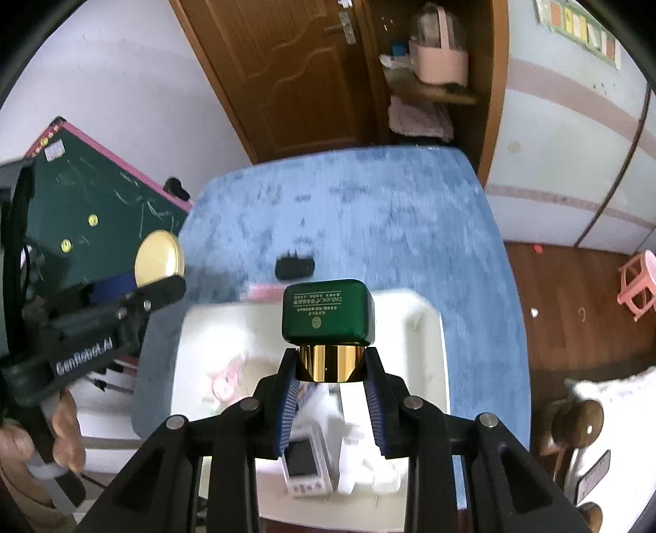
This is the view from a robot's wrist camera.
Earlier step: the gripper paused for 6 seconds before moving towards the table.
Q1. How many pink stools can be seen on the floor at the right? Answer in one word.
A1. One

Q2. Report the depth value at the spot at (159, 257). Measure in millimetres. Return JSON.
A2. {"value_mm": 156}

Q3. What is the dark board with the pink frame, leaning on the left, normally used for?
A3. Writing or drawing with chalk

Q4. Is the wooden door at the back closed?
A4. Yes, the wooden door is closed.

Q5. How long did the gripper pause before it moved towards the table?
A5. 6 seconds

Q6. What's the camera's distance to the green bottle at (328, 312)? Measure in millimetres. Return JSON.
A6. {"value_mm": 92}

